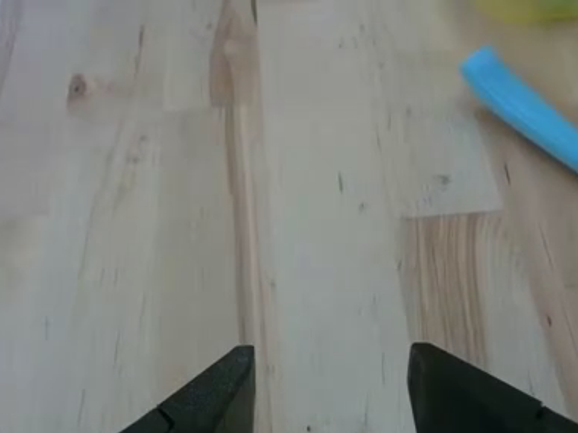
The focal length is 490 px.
If you cut the picture in two and binned the half without the light-blue stick-like handle, which half, left or right, did you bin? Format: JSON
Answer: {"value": "left"}
From the camera's view, which way would the light-blue stick-like handle have to be slid to move it away from the gripper, left or right? Format: JSON
Answer: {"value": "right"}
